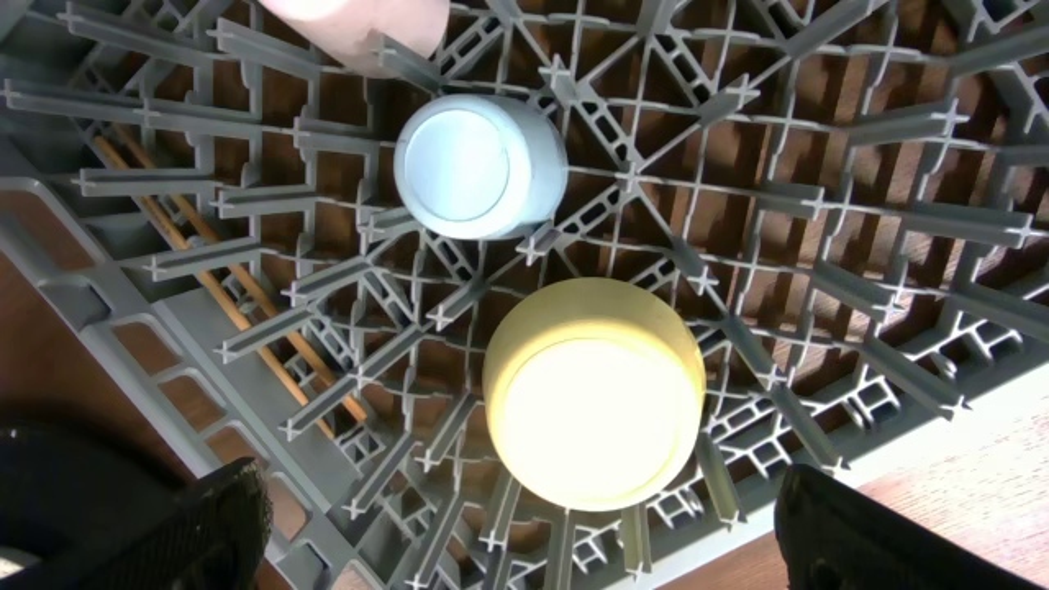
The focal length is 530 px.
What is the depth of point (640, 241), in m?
0.307
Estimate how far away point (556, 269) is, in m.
0.313
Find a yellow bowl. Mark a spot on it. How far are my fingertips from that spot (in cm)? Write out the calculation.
Where the fingertips would meet: pixel (518, 488), depth ≈ 9.5 cm
Yellow bowl: pixel (595, 379), depth ≈ 24.0 cm
Forward = object depth - fingertip depth = 24.0 - 9.5 = 14.5 cm
Right of the fingertips ≈ 3.4 cm
Down from the fingertips ≈ 0.4 cm
Straight-line distance = √(forward² + right² + down²) = √(14.5² + 3.4² + 0.4²) = 14.9 cm
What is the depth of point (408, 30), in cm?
25.5
